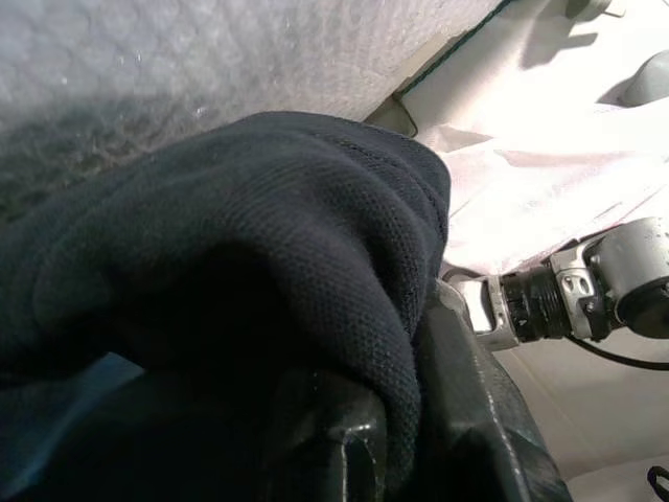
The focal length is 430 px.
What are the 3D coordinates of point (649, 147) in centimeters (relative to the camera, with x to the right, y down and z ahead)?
(26.9, -8.7, 36.2)

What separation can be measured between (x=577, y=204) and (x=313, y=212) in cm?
38.0

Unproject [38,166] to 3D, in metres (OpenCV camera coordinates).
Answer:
(-0.076, -0.021, 0.107)

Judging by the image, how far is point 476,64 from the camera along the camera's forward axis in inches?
17.59

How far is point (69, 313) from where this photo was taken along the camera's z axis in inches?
3.17

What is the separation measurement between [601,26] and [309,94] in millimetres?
337

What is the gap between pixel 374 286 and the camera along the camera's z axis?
0.202 feet

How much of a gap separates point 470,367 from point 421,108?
0.468 metres

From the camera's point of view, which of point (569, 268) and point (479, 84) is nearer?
point (569, 268)

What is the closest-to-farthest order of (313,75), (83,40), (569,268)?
(83,40)
(313,75)
(569,268)

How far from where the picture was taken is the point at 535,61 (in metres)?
0.420

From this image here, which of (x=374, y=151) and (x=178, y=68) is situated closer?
(x=374, y=151)

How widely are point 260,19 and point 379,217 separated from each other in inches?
3.43

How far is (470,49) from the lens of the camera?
1.459 ft

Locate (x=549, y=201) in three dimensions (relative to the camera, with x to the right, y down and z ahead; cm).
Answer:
(19.5, -4.4, 38.8)

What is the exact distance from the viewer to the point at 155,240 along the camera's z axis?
0.067 meters

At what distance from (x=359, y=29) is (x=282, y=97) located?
4.2 cm

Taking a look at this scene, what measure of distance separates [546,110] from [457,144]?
3.61 inches

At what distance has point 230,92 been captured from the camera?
144 millimetres

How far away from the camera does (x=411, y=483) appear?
6.1 cm

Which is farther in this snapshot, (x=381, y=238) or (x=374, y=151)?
(x=374, y=151)

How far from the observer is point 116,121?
0.117m

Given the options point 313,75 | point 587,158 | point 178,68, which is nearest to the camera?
point 178,68
